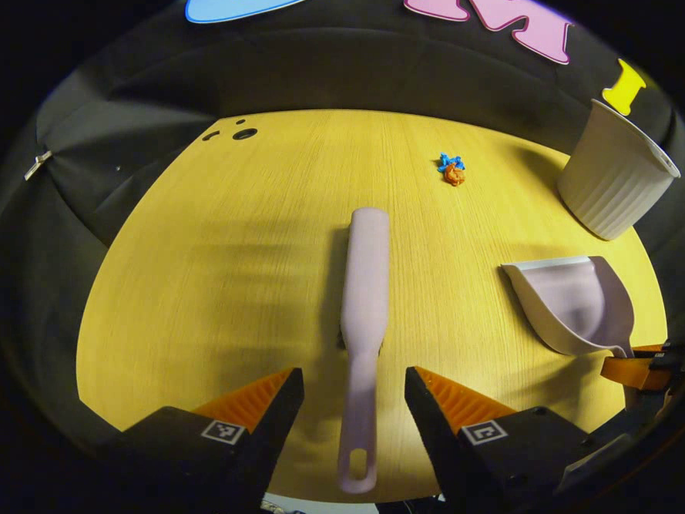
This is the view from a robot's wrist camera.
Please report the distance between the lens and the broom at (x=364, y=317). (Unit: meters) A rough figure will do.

0.16 meters.

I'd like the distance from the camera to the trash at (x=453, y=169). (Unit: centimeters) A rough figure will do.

32 centimeters.

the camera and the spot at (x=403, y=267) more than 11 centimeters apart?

Yes.

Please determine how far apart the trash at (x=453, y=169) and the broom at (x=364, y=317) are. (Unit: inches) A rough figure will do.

12 inches.

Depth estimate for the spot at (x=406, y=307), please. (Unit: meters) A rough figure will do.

0.23 meters.

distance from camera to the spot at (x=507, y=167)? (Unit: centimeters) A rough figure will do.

36 centimeters.

